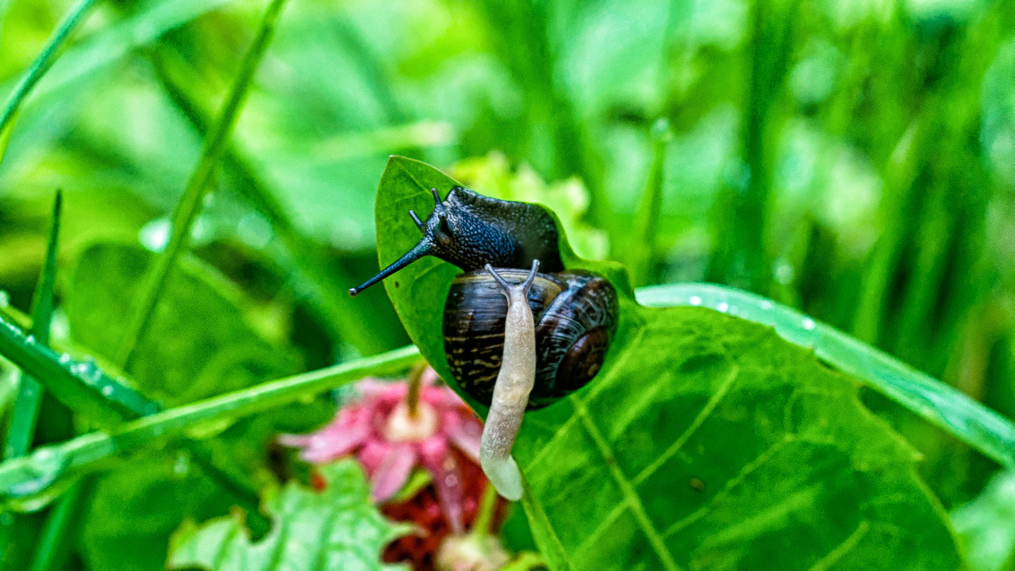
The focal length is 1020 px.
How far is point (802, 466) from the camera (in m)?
0.11
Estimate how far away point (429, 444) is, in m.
0.13
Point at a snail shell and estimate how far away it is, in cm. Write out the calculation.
Position in the image: (557, 331)
Edge pixels: (444, 337), (616, 323)
Size in the image = sqrt((616 - 444)**2 + (337 - 323)**2) = 173 px
Actual size ~ 1.9 cm
Distance = focal length * actual size / size in the image = 1020 * 1.9 / 173 = 11.2 cm
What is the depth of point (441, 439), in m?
0.13
